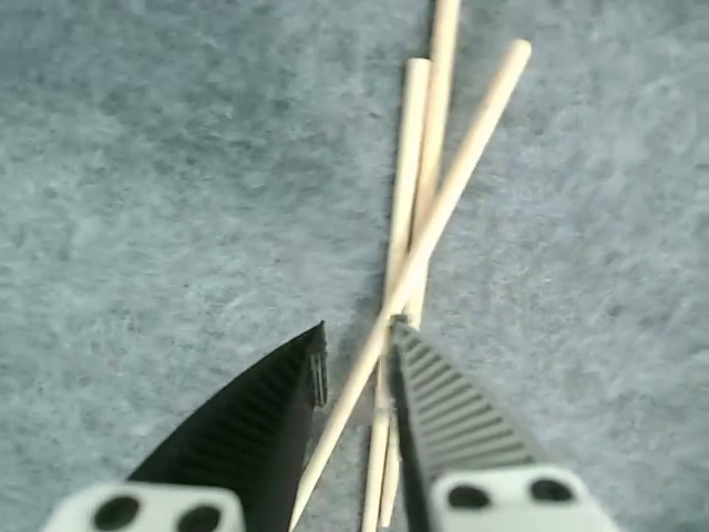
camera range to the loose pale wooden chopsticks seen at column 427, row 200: 14.8 cm
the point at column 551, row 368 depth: 16.9 cm
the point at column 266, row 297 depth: 16.4 cm
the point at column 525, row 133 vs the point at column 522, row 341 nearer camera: the point at column 525, row 133
